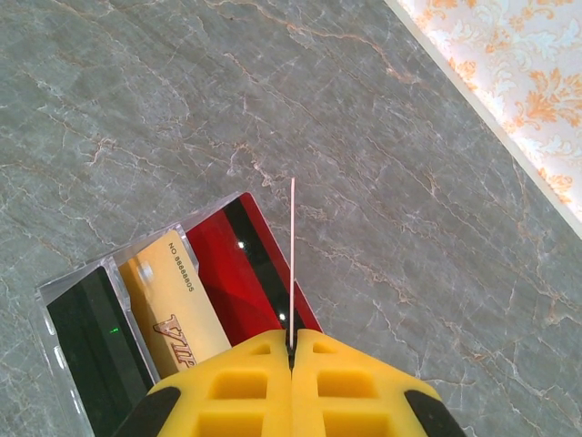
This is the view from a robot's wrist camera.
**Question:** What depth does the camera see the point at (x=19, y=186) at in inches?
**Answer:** Approx. 8.2 in.

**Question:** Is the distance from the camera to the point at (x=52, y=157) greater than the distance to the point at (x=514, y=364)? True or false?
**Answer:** False.

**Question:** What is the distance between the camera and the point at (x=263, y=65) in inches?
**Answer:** Approx. 11.2 in.

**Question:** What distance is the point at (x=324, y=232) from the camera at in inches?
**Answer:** Approx. 9.9 in.

